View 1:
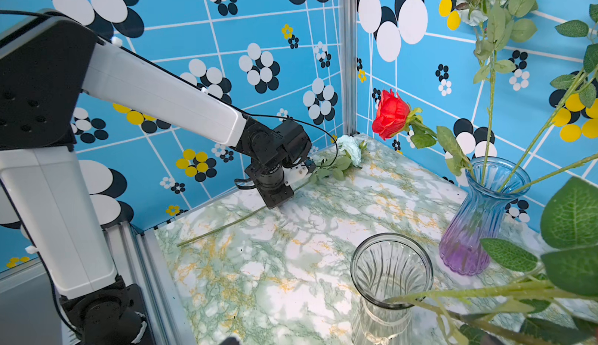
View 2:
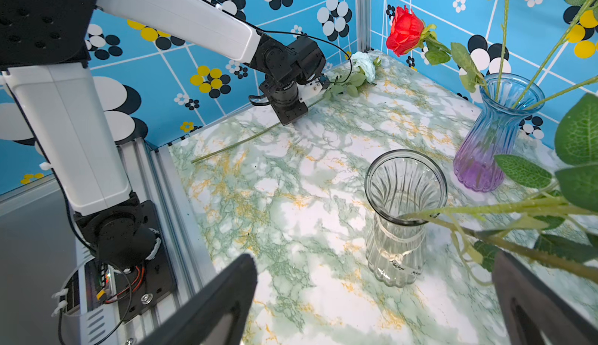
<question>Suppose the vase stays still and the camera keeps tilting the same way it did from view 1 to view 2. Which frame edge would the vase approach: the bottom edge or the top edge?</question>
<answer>the top edge</answer>
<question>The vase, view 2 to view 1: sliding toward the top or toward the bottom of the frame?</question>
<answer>toward the bottom</answer>
